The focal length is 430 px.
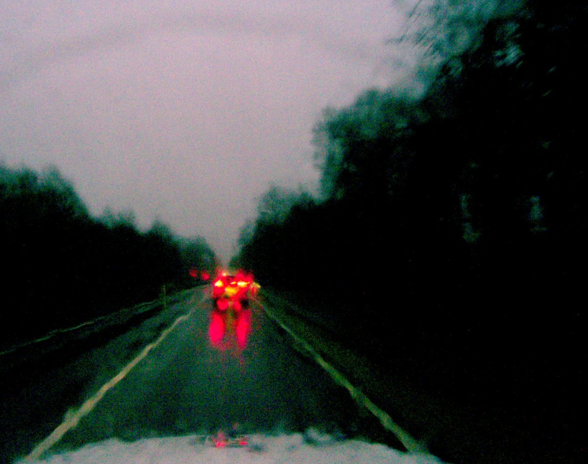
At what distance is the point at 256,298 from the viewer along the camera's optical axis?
19791mm

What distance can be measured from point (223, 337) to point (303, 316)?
5.03 metres

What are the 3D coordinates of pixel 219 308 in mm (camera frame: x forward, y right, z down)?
(19500, -3417, 3507)

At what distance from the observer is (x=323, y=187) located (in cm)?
3537

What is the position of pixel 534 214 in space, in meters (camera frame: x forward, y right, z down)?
(14.72, 7.30, -0.48)

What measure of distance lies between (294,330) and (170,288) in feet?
91.8

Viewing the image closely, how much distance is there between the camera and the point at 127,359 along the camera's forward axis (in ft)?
22.7

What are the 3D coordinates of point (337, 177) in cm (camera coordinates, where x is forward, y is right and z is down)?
(2247, 213, -268)

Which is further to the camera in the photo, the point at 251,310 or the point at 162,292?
the point at 162,292

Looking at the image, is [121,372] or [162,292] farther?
[162,292]

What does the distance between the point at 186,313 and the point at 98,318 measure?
3.38 m

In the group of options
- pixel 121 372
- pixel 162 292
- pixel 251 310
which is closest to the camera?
pixel 121 372

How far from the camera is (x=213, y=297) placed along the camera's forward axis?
63.9ft

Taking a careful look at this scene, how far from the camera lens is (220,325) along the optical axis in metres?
19.3

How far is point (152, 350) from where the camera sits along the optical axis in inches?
334

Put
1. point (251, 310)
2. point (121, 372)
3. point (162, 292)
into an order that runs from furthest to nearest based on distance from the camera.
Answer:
point (162, 292)
point (251, 310)
point (121, 372)

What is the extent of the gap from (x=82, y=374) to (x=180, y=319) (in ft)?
27.7

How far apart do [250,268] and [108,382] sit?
46.9ft

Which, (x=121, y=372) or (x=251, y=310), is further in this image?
(x=251, y=310)

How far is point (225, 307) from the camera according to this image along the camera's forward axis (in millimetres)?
19465

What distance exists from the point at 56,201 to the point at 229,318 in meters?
27.6

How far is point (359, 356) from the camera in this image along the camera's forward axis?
8.20 meters

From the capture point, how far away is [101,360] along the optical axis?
23.2 ft
